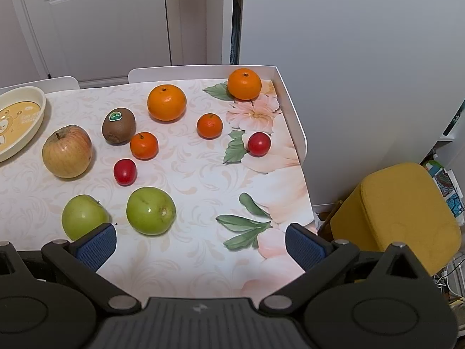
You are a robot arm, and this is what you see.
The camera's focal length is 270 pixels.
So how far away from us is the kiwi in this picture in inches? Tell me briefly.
It's 14.0 inches away.

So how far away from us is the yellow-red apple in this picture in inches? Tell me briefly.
It's 11.8 inches away.

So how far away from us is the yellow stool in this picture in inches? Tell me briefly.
It's 24.4 inches away.

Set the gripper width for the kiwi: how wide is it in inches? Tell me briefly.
About 2.0 inches.

